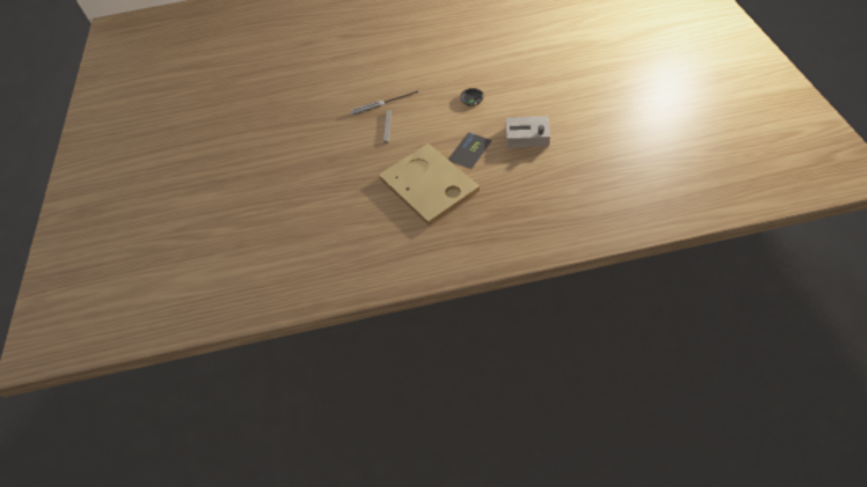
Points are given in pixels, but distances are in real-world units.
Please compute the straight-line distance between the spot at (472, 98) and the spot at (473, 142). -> 129 mm.
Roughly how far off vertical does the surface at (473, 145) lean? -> 90°.
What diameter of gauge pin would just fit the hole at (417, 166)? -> 43 mm.
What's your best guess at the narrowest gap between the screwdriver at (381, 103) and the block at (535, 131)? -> 211 mm.
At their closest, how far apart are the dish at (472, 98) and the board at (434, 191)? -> 135 mm.
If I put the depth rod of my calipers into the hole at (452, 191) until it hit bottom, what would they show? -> 10 mm.
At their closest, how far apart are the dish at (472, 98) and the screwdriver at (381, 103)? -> 92 mm.
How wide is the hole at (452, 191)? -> 30 mm.
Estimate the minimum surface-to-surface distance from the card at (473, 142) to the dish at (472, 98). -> 72 mm.
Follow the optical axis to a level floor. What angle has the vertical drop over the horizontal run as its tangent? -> 54°.
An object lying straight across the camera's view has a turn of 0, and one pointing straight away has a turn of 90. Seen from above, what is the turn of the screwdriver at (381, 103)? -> 21°.
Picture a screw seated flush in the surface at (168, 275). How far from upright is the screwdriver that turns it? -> 0°.
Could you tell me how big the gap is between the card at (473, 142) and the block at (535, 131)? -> 28 mm.
